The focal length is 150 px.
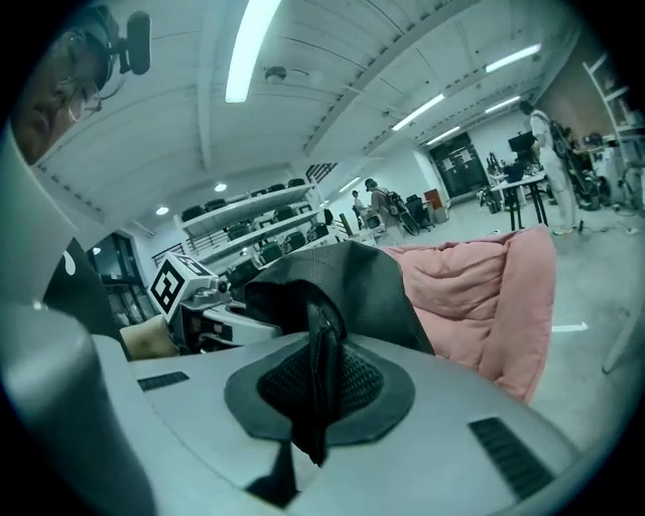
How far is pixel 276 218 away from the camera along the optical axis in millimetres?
2169

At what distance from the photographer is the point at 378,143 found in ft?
11.659

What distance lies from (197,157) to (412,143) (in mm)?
5952

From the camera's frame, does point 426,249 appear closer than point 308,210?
Yes

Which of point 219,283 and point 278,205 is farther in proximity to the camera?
point 278,205

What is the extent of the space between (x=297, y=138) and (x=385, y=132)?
8.178 feet

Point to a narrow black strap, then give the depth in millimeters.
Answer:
[323,352], 95 millimeters

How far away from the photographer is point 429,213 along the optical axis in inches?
150.88

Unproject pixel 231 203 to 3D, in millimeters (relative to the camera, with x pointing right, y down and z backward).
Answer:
(-1281, -751, -1863)

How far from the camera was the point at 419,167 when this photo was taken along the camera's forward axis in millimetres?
3882

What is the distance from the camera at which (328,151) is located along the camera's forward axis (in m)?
3.336

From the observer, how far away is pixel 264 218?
2.152m

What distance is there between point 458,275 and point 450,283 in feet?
0.113

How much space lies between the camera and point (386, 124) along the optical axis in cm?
289.8

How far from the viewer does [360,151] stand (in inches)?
155.14

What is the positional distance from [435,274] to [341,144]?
4049 millimetres

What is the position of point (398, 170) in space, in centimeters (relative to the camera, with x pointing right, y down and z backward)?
(249.1, -287.0, -436.9)

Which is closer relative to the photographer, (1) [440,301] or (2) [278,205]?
(1) [440,301]
